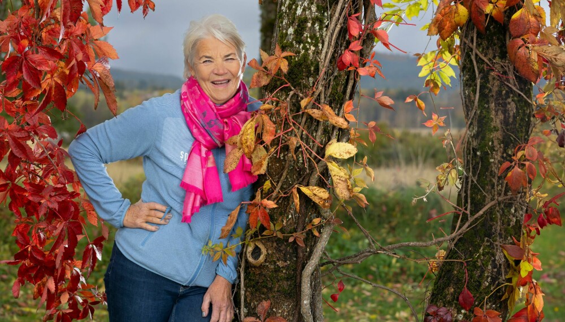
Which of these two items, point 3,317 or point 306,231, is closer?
point 306,231

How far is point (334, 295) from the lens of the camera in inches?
92.7

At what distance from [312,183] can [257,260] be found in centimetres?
41

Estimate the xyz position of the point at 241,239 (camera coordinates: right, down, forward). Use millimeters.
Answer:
(-177, 340, 2172)

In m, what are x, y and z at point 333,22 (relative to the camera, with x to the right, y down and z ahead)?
(0.20, -0.55, 1.99)

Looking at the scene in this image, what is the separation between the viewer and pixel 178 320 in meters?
2.16

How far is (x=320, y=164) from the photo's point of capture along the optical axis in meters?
2.01

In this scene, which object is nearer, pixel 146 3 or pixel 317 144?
pixel 317 144

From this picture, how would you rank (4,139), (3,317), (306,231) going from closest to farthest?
1. (4,139)
2. (306,231)
3. (3,317)

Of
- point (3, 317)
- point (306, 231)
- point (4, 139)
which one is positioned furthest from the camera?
point (3, 317)

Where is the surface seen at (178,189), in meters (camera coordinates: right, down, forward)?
(-0.45, 0.12, 2.18)

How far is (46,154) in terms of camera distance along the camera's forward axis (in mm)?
1835

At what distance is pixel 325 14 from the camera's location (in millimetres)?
2021

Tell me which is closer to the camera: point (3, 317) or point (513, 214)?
point (513, 214)

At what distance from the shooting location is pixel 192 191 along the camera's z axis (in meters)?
2.05

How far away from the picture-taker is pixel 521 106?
7.20ft

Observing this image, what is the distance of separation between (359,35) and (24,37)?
1.23m

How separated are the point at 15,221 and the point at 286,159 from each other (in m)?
1.22

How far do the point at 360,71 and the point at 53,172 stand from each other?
4.25 feet

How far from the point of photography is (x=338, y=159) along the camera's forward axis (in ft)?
6.81

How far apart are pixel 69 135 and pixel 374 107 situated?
28.4 ft

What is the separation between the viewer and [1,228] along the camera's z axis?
686 cm

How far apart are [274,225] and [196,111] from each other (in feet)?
1.88
